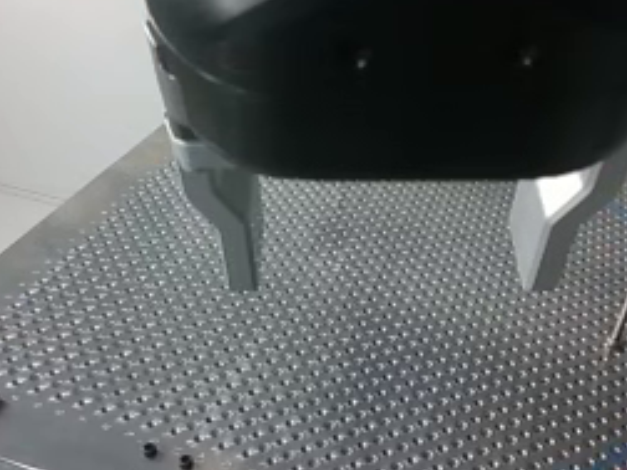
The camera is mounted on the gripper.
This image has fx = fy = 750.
Q1. Find the depth of point x=167, y=167.
A1. 36.4in

Q2. depth of point x=13, y=262
A2. 29.4in

Q3. So how far away from us is point x=110, y=16 in this picture?
A3. 67.8in

